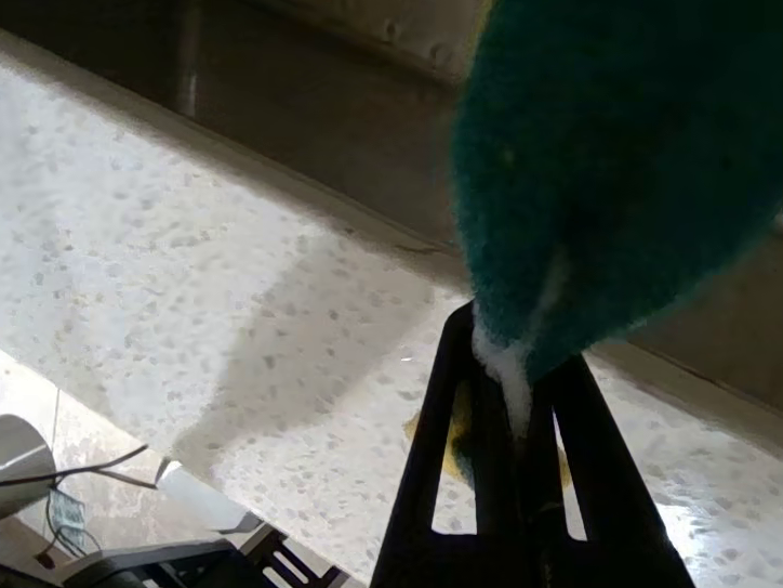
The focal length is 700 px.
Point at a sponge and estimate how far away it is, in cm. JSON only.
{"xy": [653, 146], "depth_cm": 9.1}
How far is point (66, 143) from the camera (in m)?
0.203
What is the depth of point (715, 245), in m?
0.094
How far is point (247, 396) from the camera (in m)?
0.206
